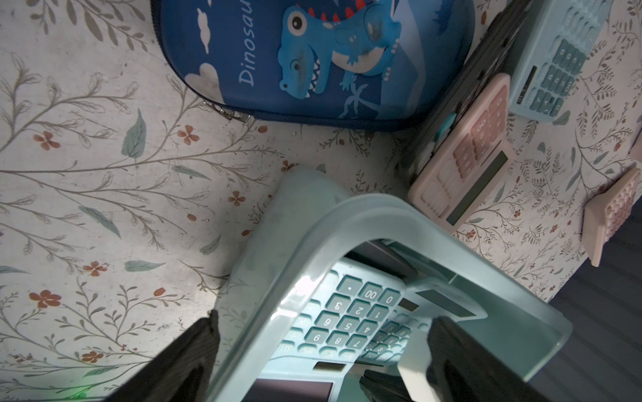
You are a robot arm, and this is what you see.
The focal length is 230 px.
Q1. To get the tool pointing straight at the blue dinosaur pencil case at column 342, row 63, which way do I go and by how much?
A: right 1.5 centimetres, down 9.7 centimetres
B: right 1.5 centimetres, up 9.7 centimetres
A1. B

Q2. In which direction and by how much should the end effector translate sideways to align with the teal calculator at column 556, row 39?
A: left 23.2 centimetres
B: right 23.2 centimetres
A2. B

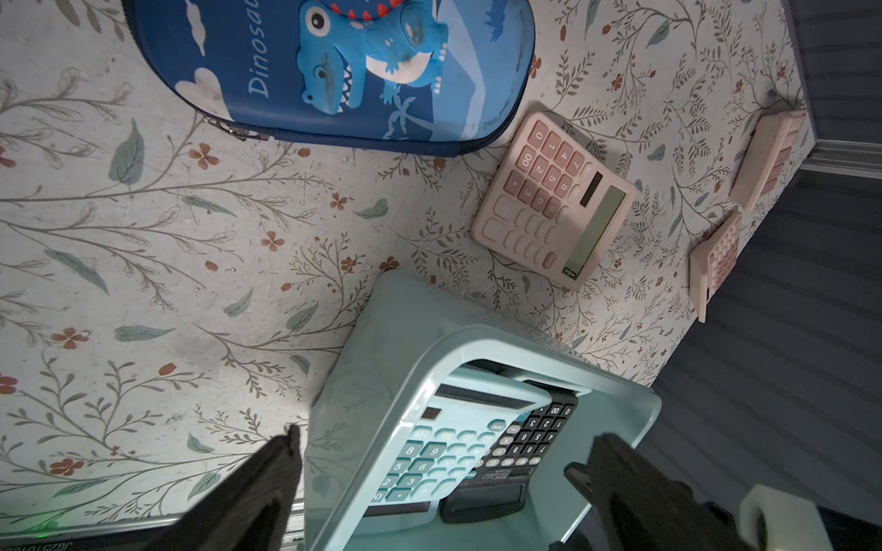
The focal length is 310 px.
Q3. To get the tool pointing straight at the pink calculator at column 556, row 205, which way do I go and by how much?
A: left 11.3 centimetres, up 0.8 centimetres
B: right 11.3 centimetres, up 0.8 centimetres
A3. B

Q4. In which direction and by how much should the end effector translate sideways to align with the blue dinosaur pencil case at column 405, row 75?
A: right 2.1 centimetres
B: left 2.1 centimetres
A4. B

